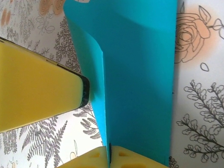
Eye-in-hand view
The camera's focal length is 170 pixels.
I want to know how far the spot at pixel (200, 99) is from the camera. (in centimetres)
7.6 centimetres.
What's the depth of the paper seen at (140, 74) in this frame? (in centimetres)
9.3 centimetres.
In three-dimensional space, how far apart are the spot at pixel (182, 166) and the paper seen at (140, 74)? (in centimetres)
5.0 centimetres.
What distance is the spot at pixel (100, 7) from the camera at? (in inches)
4.9 inches.
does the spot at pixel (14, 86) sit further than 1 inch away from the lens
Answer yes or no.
Yes.
